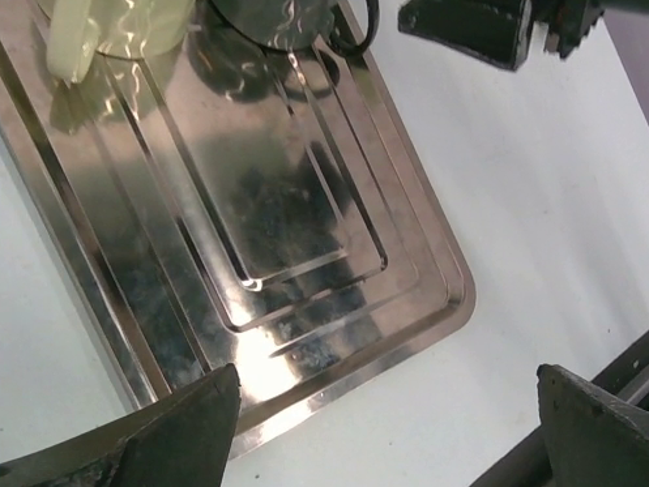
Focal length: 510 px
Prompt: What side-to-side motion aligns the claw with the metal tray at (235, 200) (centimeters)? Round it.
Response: left by 10cm

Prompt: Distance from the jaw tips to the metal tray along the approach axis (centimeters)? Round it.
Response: around 19cm

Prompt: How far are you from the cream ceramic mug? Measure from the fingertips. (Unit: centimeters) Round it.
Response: around 27cm

